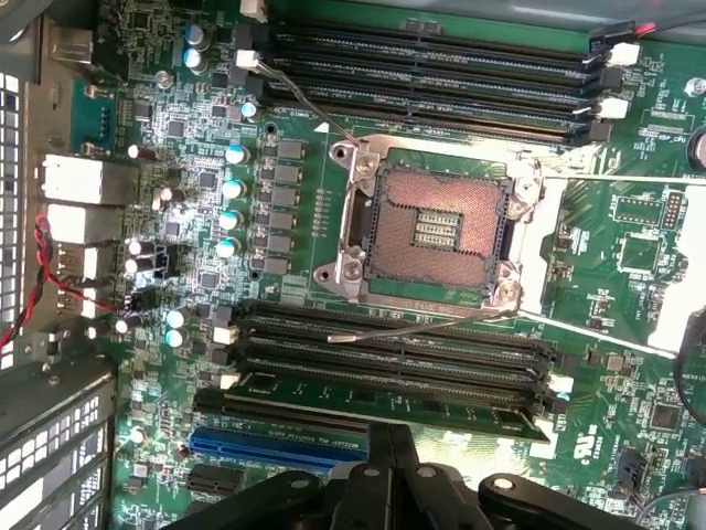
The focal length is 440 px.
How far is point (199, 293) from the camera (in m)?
0.206
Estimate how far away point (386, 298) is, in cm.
20.1
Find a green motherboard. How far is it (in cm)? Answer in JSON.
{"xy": [621, 253], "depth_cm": 19.5}
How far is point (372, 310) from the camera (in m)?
0.203
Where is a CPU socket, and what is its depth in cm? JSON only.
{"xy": [417, 226], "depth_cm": 19.7}
